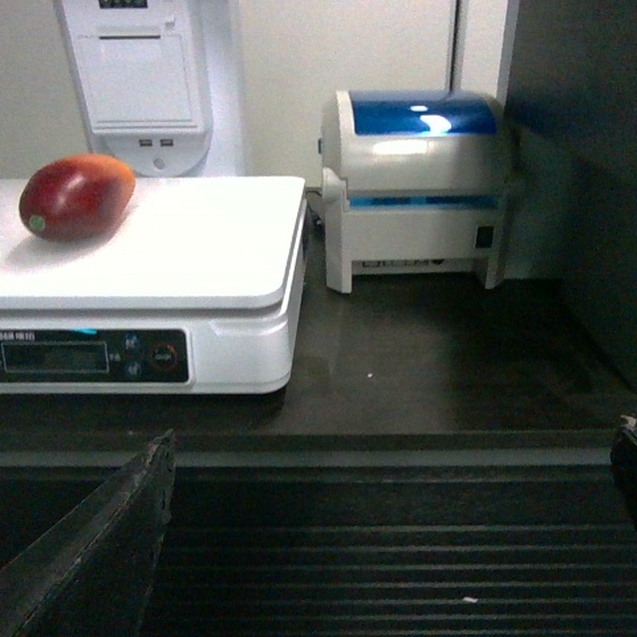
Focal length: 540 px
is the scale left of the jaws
Yes.
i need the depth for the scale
13.0 in.
